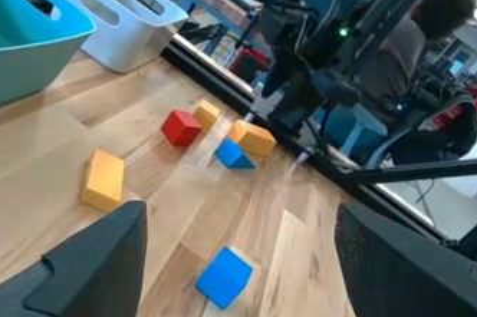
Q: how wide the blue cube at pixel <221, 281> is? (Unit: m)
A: 0.040 m.
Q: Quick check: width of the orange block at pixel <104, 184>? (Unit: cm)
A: 3.2 cm.
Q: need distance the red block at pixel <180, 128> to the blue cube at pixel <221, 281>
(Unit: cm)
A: 21.7 cm.
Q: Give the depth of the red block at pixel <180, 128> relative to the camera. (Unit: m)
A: 0.532 m.
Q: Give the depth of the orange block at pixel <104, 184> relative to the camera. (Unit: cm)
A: 37.8 cm.
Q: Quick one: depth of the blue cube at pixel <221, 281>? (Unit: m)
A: 0.359 m.
